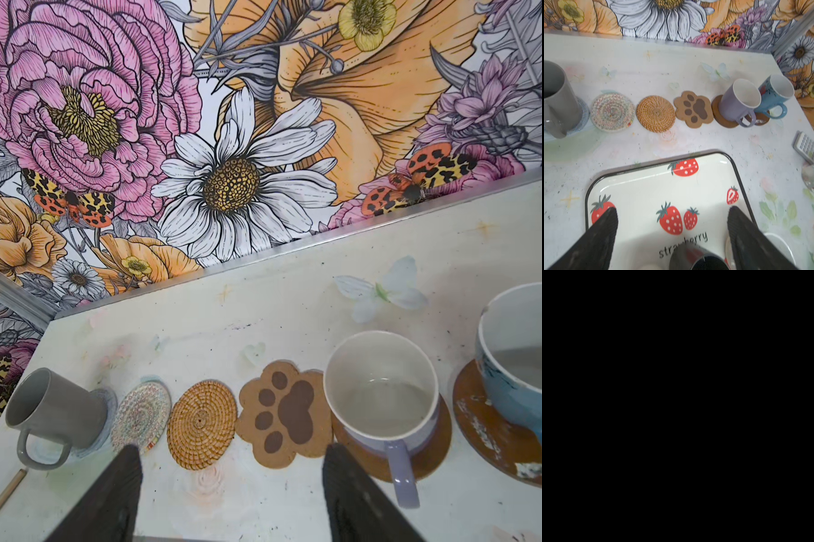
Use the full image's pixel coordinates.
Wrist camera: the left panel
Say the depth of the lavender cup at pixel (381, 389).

33.3 cm

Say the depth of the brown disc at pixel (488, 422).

29.3 cm

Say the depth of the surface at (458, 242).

43.2 cm

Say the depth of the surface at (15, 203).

51.9 cm

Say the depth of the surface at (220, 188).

49.8 cm

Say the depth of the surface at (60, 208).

52.5 cm

